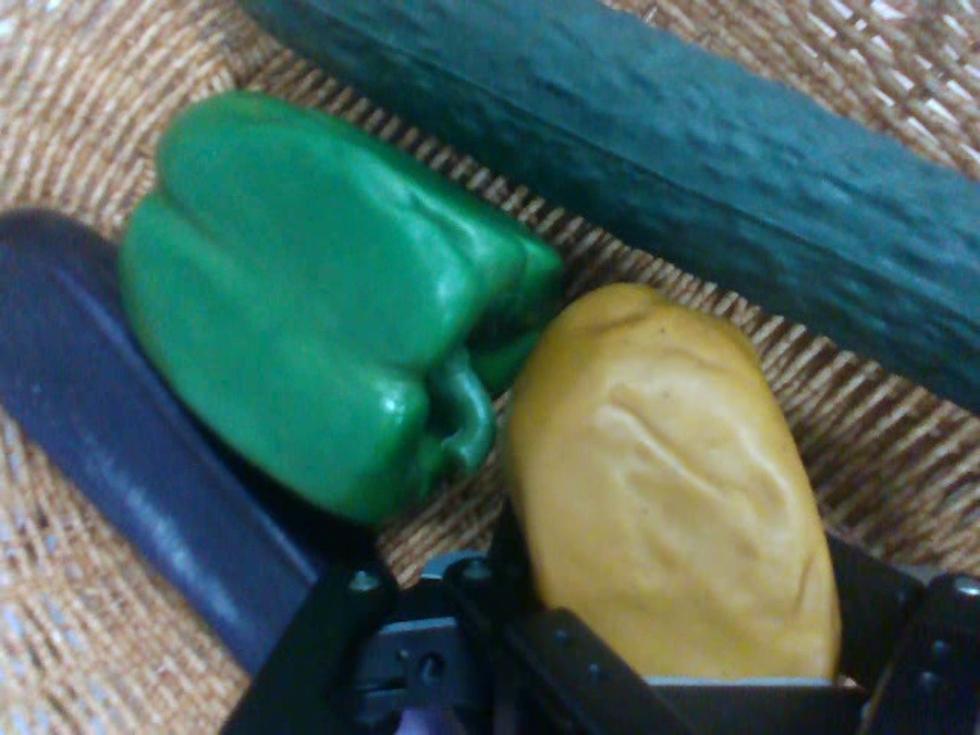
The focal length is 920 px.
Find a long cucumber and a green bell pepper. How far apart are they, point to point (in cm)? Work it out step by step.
Long cucumber: at (735, 152), depth: about 16.3 cm
Green bell pepper: at (322, 293), depth: about 17.2 cm
Offset in the image plane: about 7.8 cm
Depth offset = 17.2 - 16.3 = 0.9 cm
Straight-line distance = sqrt(offset in the image plane^2 + depth offset^2) = sqrt(7.8^2 + 0.9^2) = 7.9 cm
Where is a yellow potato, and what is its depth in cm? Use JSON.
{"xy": [666, 490], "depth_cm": 13.3}
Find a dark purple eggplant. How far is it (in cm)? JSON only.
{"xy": [109, 415], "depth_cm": 19.2}
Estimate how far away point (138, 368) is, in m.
0.191
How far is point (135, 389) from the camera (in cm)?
19.1
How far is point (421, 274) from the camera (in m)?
0.166
